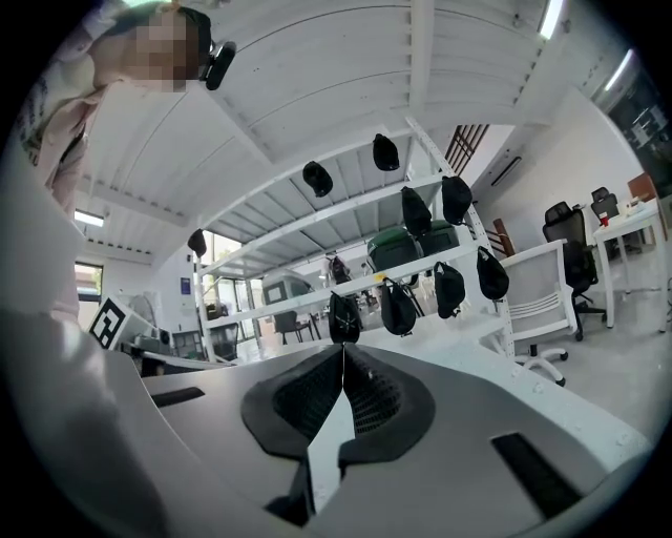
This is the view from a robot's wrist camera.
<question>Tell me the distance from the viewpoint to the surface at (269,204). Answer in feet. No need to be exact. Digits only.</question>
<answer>4</answer>
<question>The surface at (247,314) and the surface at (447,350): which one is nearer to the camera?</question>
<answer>surface at (447,350)</answer>
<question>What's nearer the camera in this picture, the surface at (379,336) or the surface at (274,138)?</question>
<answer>surface at (379,336)</answer>
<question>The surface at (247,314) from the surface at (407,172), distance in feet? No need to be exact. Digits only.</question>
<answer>6</answer>
